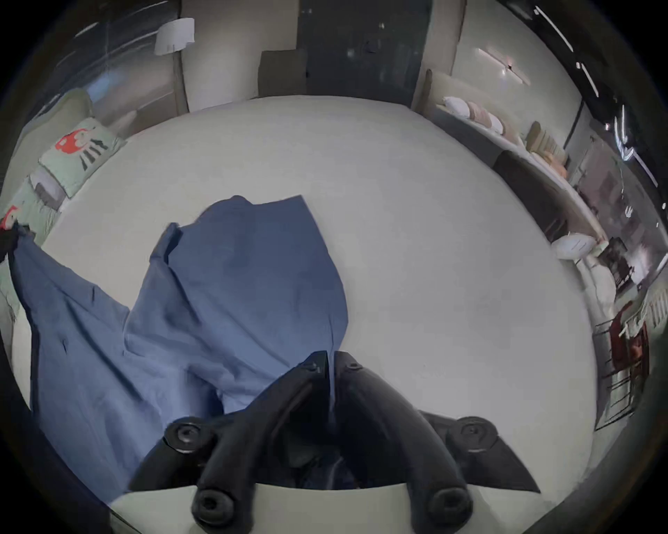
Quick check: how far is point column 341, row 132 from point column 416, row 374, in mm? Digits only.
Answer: 450
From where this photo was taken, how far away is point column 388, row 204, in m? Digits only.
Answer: 0.228
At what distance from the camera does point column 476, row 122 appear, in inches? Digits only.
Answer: 56.6
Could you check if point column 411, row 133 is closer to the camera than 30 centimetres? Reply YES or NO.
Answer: NO
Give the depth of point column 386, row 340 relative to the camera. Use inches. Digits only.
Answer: 5.4
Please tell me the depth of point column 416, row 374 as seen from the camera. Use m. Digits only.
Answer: 0.124
